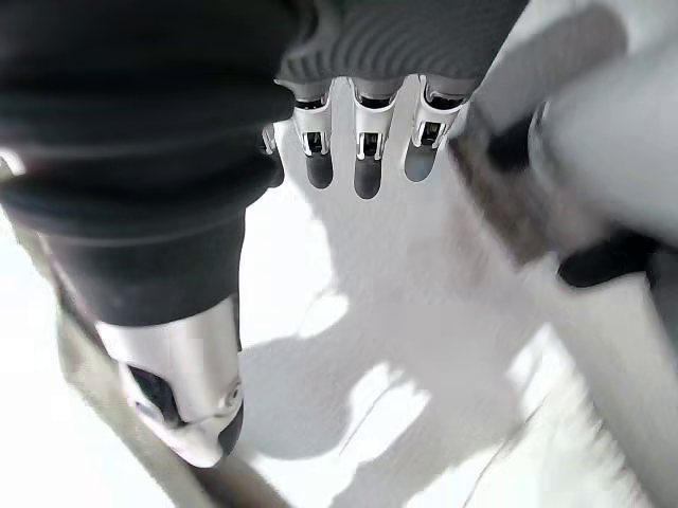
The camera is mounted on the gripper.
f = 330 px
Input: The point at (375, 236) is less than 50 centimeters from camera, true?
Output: yes
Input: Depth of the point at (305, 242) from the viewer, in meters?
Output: 0.379
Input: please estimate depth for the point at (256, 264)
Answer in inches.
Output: 15.0
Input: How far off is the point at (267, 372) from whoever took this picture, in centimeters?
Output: 39.4
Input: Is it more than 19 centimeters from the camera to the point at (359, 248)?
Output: yes
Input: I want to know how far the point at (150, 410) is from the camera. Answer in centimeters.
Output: 9.9
